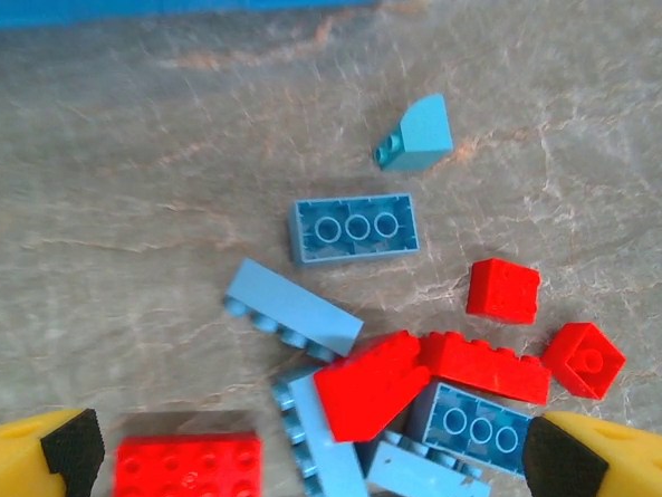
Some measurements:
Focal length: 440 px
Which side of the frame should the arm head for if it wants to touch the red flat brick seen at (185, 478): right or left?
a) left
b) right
a
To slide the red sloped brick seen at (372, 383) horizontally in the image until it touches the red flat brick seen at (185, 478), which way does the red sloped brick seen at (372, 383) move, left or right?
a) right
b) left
b
